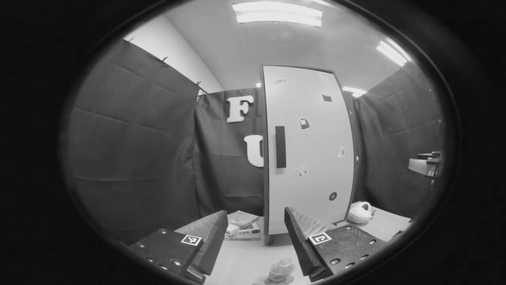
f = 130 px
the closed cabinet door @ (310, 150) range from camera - 0.43 metres
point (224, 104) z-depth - 1.32 metres
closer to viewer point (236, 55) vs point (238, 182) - Point (238, 182)
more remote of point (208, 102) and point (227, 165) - Point (208, 102)
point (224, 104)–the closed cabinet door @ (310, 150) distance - 1.16 metres
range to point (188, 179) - 1.01 metres
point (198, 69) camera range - 1.84 metres
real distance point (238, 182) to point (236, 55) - 2.55 metres
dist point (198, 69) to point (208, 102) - 1.28 metres
